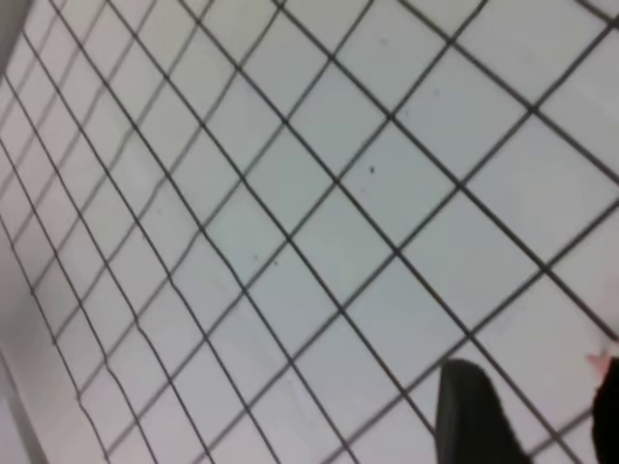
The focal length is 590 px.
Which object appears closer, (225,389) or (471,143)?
(471,143)

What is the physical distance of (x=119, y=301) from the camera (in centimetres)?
35.7

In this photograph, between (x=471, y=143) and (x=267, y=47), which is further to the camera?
(x=267, y=47)

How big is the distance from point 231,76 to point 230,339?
0.14 meters

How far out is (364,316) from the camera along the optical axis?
25.6 cm

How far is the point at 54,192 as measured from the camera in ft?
1.31

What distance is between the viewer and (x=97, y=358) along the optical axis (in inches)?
14.56

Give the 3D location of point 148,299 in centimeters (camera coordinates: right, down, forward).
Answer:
(-8.7, 2.9, 34.1)

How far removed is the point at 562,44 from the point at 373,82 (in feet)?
0.25

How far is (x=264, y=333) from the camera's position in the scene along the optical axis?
0.29 metres

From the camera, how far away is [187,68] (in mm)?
325

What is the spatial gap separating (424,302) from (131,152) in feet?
0.67

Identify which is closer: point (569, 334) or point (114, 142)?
point (569, 334)

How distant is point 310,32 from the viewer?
0.27 meters

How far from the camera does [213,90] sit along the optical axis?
0.31 meters

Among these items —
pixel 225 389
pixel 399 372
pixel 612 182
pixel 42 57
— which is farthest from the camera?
pixel 42 57

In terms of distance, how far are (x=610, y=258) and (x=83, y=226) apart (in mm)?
302

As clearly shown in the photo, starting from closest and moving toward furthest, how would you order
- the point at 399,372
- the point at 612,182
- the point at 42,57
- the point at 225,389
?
the point at 612,182 < the point at 399,372 < the point at 225,389 < the point at 42,57

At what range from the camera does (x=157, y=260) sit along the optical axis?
0.34 m

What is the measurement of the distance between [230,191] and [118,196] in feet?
0.30

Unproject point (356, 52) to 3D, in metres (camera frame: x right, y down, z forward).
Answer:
(0.025, -0.086, 0.259)

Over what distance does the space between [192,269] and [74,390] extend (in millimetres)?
134

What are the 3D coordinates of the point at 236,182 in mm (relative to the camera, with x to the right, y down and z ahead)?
(-32, -34, 302)
